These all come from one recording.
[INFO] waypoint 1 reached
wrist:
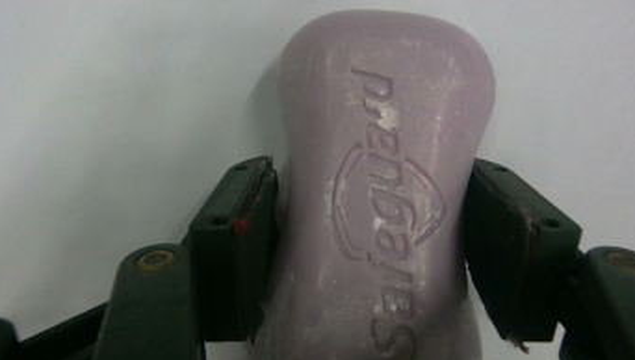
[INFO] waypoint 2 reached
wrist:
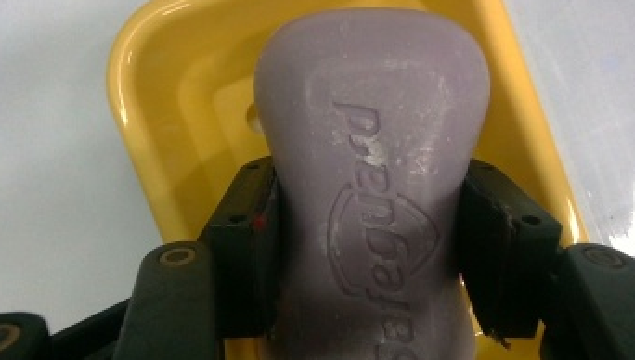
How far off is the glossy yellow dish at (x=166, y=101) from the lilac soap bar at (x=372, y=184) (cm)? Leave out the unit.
5.8
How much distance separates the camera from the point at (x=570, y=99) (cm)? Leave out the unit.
12.5
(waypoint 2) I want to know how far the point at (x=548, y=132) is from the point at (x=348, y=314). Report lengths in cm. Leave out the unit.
6.2
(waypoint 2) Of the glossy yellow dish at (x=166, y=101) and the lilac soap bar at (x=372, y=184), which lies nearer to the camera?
lilac soap bar
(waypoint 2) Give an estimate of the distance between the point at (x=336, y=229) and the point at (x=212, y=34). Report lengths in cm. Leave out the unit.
5.9
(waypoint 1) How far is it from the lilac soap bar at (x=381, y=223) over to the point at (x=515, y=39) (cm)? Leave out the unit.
8.0
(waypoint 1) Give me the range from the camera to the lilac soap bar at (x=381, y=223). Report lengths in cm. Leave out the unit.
7.8
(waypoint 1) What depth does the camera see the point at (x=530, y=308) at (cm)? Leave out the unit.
7.2
